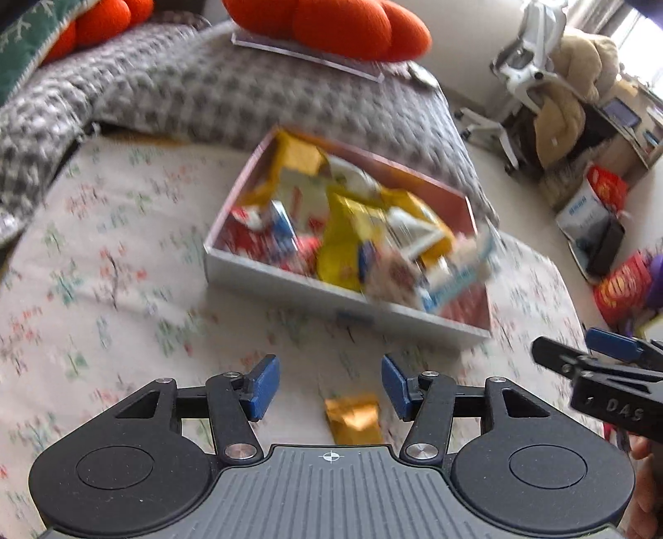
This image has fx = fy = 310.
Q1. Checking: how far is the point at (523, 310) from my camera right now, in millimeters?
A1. About 358 millimeters.

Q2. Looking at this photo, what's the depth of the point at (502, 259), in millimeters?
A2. About 397 millimeters.

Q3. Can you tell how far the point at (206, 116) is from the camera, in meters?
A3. About 0.302 meters.

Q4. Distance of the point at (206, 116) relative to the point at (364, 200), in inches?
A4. About 8.8 inches.

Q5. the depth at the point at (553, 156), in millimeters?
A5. About 1284 millimeters.

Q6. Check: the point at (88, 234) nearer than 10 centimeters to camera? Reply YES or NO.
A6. NO.

